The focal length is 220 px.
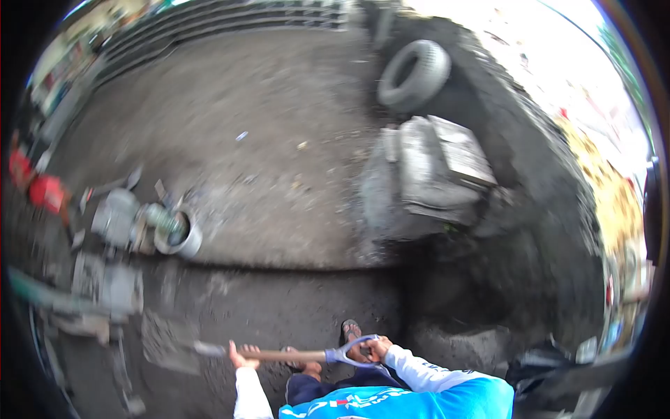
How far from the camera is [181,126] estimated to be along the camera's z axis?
1426 mm

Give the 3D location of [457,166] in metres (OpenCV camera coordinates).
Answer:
(0.571, -0.207, 0.850)

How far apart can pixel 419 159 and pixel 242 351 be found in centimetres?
109.8

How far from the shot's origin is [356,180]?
1.382m

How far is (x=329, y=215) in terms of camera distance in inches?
49.72

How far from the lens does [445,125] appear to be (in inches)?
38.86

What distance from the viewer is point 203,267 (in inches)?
48.00

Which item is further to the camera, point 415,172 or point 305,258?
point 305,258

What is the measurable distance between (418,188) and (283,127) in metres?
1.196

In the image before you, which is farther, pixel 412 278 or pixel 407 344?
pixel 412 278

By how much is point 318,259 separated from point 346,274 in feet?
0.926

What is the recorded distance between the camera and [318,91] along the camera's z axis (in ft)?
5.920

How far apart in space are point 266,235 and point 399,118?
1294 mm

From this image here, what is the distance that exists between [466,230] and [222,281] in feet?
4.866

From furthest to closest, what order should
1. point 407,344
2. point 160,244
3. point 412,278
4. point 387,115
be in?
point 387,115, point 412,278, point 407,344, point 160,244

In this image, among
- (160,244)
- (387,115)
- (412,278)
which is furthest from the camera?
(387,115)

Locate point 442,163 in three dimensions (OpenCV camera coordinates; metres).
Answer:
(0.516, -0.224, 0.898)

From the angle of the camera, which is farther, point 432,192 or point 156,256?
point 156,256

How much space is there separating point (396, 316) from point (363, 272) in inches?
14.70

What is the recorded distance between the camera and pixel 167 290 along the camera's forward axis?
1039 mm

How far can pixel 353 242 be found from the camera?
1.204 m

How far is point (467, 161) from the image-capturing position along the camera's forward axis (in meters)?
0.869

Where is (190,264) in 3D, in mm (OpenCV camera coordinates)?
(-952, 359, 1185)
